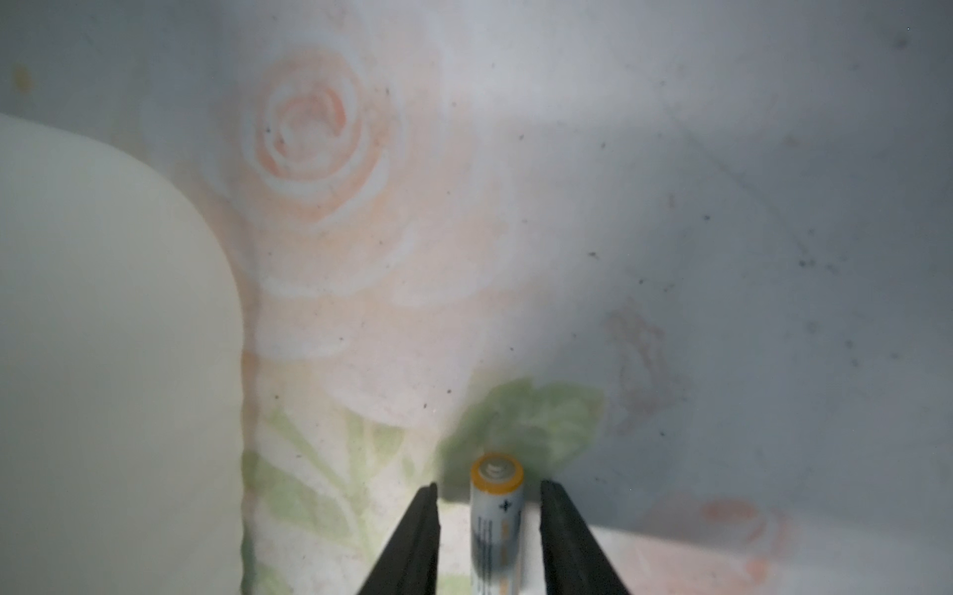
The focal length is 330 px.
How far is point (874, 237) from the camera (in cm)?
7.2
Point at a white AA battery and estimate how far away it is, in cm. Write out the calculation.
Location: (494, 472)
Edges: (471, 524), (520, 524)
Span in pixels = 520 - 471 = 49 px
True span ≈ 1.3 cm
Depth = focal length · true span / span in pixels = 330 · 1.3 / 49 = 8.8 cm
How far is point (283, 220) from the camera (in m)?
0.09
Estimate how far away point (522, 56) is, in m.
0.07
